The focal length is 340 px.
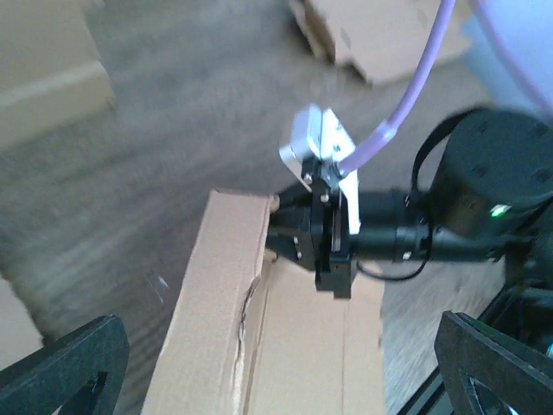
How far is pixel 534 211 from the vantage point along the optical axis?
18.2 cm

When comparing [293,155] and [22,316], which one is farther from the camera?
[22,316]

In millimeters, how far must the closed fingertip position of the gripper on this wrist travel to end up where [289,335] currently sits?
250

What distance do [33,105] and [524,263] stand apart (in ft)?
1.39

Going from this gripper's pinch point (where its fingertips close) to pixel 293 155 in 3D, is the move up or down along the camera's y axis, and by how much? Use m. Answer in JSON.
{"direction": "up", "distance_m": 0.068}

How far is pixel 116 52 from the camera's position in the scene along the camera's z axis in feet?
1.33

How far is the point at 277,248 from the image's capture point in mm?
283

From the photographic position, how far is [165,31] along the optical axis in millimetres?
435

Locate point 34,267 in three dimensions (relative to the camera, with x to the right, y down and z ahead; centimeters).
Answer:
(-22.8, 5.3, 31.1)

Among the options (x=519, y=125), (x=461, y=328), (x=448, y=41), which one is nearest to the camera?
(x=461, y=328)

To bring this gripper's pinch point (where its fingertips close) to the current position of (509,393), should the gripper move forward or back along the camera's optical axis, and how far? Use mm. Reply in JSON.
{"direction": "back", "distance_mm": 28}

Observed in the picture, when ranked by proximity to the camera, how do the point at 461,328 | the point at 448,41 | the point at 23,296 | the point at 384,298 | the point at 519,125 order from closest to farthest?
the point at 461,328 < the point at 519,125 < the point at 23,296 < the point at 384,298 < the point at 448,41

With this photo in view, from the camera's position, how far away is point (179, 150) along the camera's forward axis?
389mm

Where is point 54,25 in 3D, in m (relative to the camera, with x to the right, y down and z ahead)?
(-0.179, -0.147, 0.266)

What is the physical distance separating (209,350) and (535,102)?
0.68 metres

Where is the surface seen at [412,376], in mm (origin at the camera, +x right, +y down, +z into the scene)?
(153, 191, 386)

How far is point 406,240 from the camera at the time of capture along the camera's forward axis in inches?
9.41

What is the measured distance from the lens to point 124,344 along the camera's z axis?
0.10m

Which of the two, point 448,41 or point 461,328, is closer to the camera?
point 461,328

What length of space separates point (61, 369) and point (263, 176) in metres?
0.35

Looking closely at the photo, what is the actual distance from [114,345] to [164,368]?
11.4 centimetres

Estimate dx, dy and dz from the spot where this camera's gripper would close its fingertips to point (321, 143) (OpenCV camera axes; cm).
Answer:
(2.4, -7.5, 10.8)

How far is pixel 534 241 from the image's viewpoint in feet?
0.68

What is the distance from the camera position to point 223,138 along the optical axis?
0.41m

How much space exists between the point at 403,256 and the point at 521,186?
0.10 metres

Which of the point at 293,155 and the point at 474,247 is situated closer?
the point at 293,155

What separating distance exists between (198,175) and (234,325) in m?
0.23
